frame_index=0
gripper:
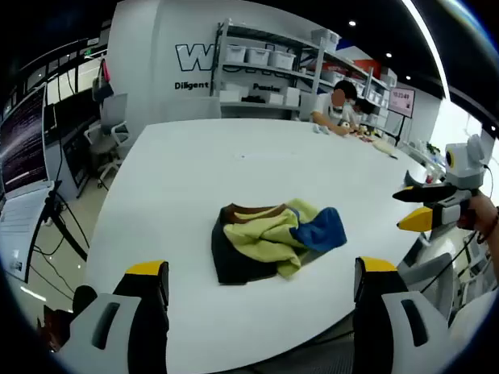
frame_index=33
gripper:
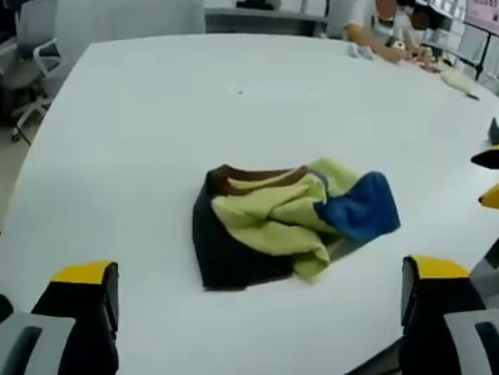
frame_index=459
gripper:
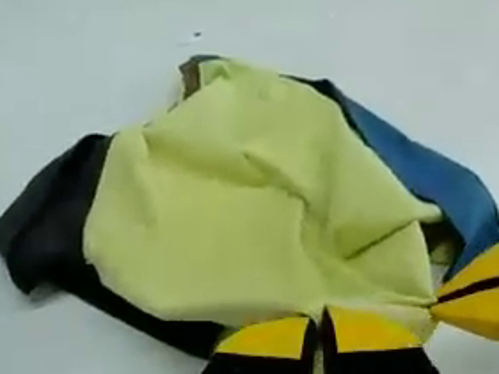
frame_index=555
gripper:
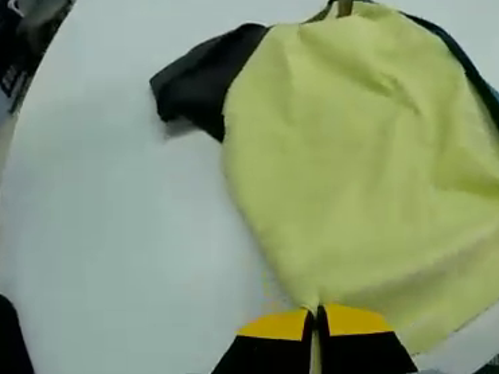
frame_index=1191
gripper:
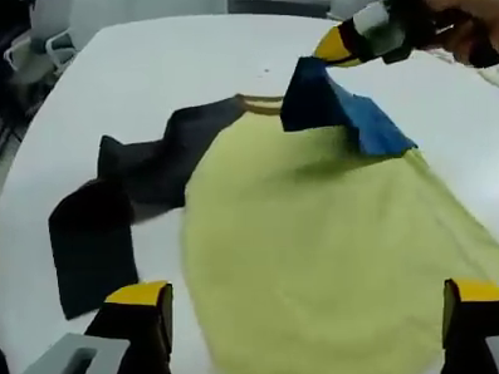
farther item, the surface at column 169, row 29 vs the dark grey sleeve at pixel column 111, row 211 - The surface at column 169, row 29.
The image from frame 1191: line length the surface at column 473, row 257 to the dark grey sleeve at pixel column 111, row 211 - 41.2 cm.
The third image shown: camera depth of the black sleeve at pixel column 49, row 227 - 25.2 cm.
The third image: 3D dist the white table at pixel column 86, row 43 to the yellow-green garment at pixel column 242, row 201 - 36.9 cm.
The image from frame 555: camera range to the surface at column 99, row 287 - 19.3 cm.
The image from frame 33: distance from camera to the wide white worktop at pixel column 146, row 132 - 46.9 cm.
